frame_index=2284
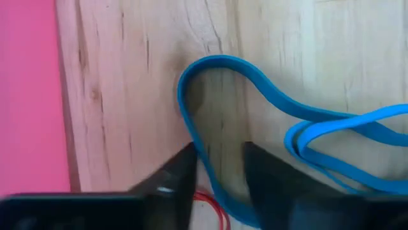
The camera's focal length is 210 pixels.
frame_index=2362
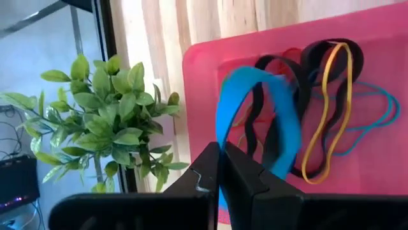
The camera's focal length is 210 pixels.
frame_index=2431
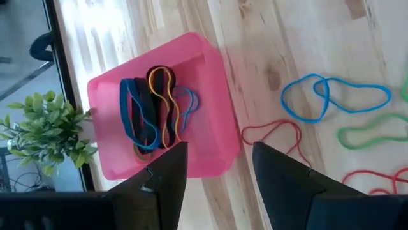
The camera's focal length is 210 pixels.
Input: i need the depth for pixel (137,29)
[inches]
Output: 15.5 inches
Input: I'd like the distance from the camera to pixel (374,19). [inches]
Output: 8.7 inches
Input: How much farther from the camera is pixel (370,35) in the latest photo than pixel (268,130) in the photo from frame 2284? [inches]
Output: 4.6 inches
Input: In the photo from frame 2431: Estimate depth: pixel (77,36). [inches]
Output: 19.2 inches
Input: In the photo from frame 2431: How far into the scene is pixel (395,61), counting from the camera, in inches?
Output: 8.5 inches
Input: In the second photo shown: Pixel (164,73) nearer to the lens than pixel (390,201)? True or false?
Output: false
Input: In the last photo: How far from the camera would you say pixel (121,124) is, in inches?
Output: 16.6 inches
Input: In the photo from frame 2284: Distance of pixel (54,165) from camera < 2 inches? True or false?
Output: false
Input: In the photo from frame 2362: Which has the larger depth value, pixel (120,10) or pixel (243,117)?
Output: pixel (120,10)
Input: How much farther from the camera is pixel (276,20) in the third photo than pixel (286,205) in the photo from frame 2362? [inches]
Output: 9.0 inches
